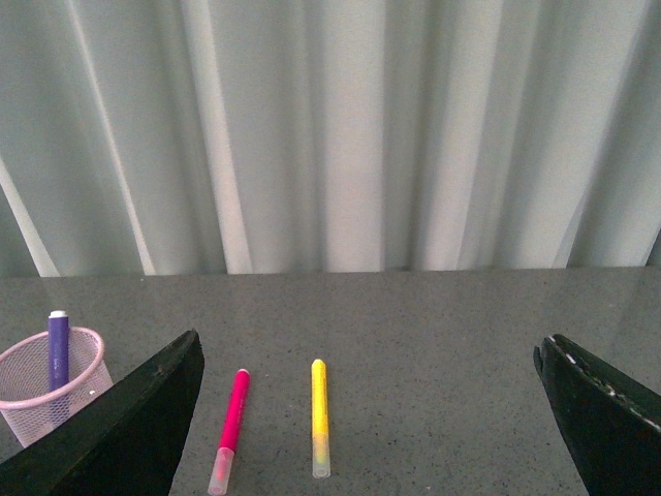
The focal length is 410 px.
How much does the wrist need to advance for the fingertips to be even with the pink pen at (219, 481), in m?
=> 0.123 meters
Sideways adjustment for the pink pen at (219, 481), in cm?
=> Left by 10.1 centimeters
